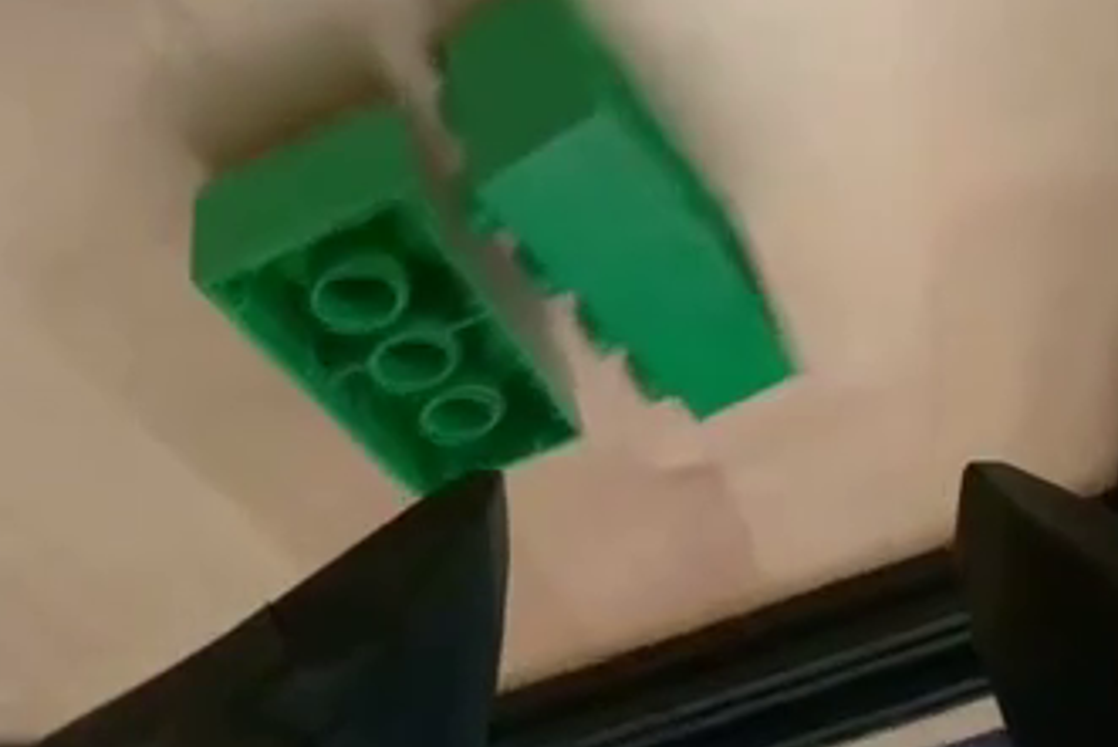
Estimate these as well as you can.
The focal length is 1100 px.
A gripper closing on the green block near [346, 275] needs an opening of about 3.4 cm.
